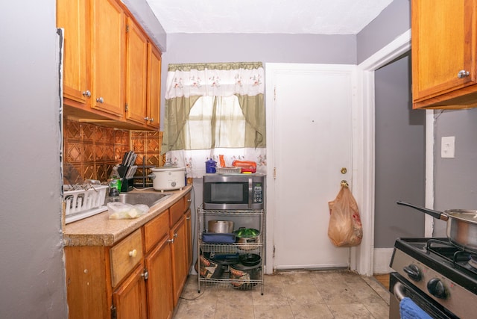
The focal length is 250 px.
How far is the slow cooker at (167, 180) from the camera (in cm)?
205.7
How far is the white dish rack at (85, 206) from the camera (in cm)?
123.4
